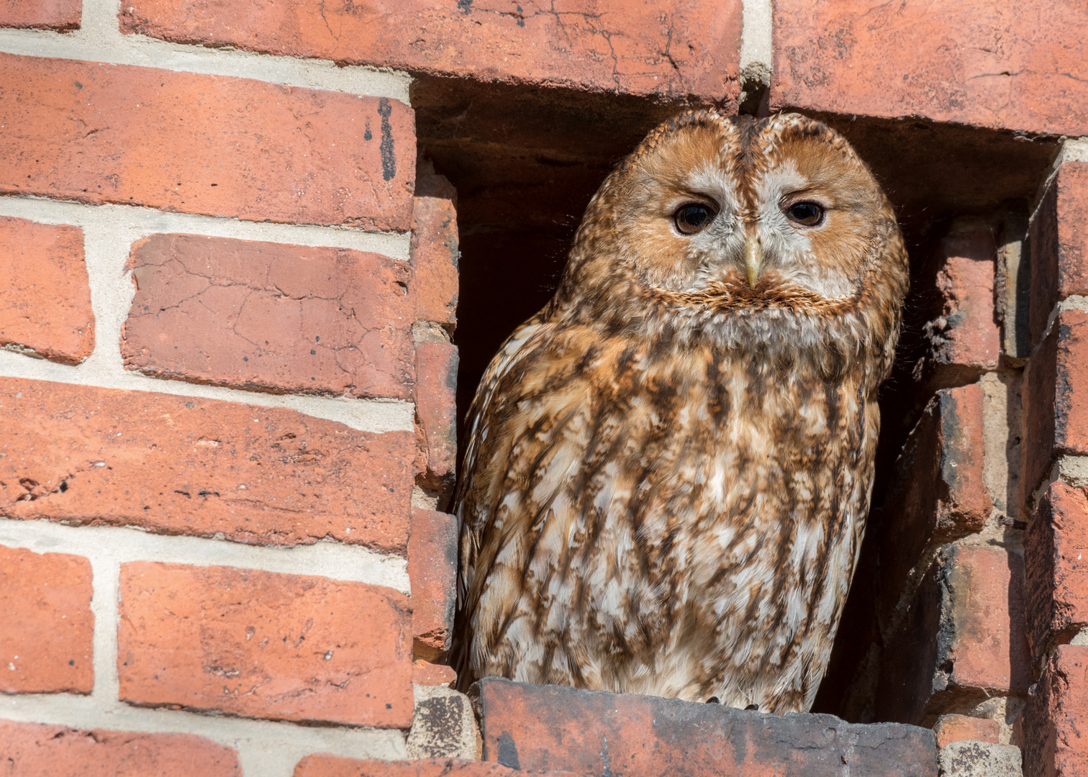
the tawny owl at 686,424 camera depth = 98.0 centimeters
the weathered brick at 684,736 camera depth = 84.5 centimeters
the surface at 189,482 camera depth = 80.3 centimeters
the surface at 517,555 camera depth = 100.8 centimeters
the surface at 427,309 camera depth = 97.8 centimeters
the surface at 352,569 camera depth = 81.5 centimeters
